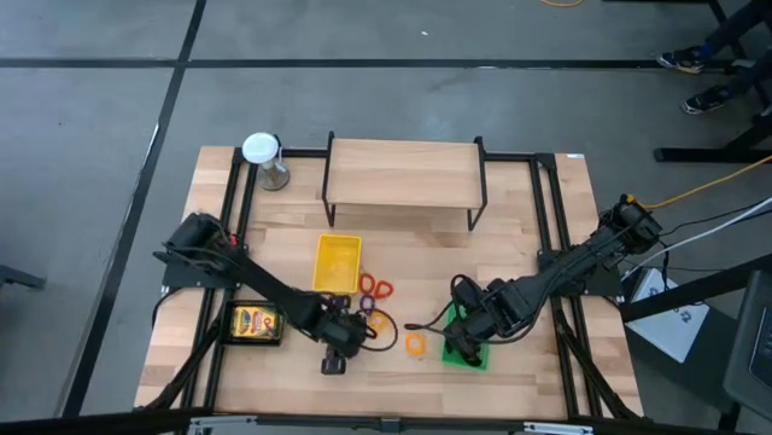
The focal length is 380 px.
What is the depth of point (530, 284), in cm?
67.1
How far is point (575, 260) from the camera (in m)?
0.65
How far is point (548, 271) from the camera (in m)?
0.67
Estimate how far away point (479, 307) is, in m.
0.79
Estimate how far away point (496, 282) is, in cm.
86.9
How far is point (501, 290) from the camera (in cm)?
68.6
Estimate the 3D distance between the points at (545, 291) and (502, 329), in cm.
10.6
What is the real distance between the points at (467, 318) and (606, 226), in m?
0.29
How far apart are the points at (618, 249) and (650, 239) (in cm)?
7.7
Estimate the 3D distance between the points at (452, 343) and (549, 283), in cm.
25.1
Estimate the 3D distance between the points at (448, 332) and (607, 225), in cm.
36.9
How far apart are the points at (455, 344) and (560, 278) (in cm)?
26.6
